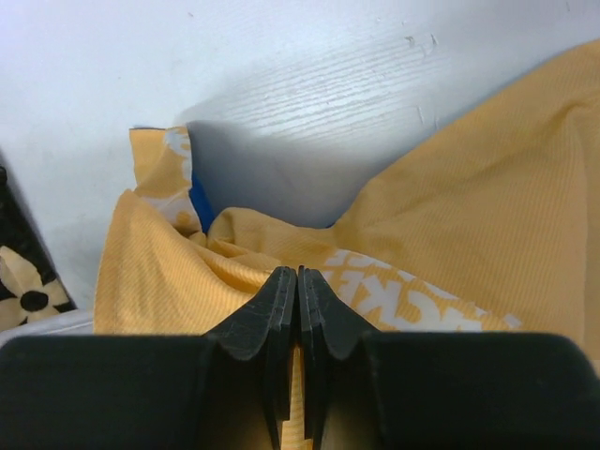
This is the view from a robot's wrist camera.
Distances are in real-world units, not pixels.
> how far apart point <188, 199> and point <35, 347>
approx. 28.3 cm
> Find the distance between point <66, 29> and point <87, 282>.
approx. 30.2 cm
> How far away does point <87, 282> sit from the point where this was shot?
approx. 48.5 cm
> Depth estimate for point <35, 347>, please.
approx. 3.2 cm
